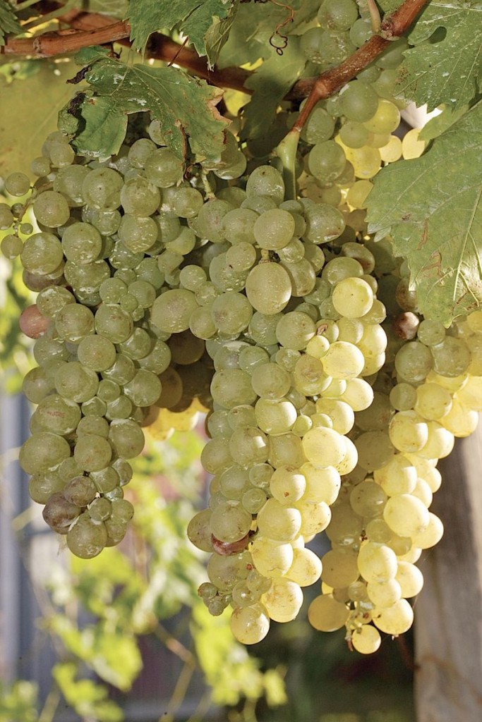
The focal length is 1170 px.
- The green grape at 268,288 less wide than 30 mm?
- Yes.
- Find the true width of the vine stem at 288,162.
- 5 mm.
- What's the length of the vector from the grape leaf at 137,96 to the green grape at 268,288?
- 84 mm.
